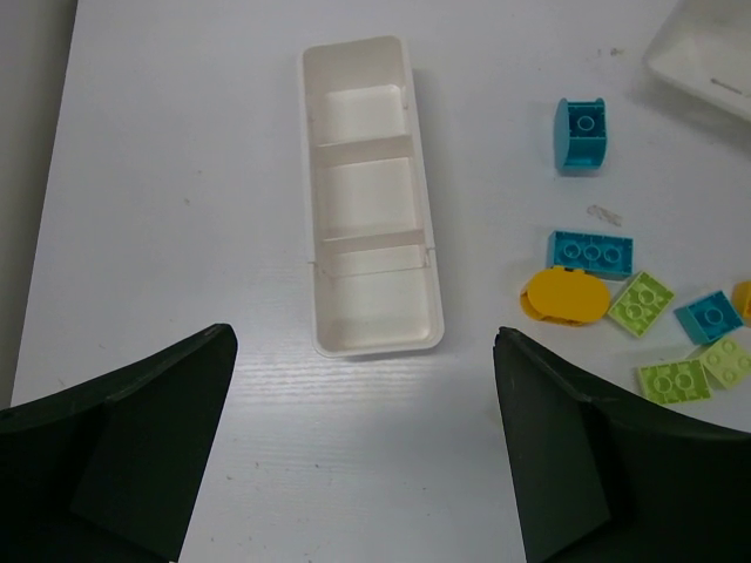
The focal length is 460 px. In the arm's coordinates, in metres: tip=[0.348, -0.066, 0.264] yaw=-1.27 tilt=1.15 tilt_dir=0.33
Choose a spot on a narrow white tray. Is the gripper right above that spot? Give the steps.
Narrow white tray: pixel (371, 249)
Spot straight below the gripper: (392, 382)
Error right in the image ≈ -0.018 m
Error up in the image ≈ 0.117 m
Image right, in the arm's axes = (cos(yaw), sin(yaw)) = (cos(-1.27), sin(-1.27)) = (0.296, -0.955)
Image up, in the arm's axes = (-sin(yaw), cos(yaw)) = (0.955, 0.296)
Move = error right × image right + error up × image up = -0.018 × (0.296, -0.955) + 0.117 × (0.955, 0.296) = (0.106, 0.052) m
Target = tip + move = (0.348, -0.066) + (0.106, 0.052) = (0.454, -0.014) m
Length of the move = √(0.106² + 0.052²) = 0.118 m
Lined up (within 0.02 m)? 0.118 ≥ 0.02, so no
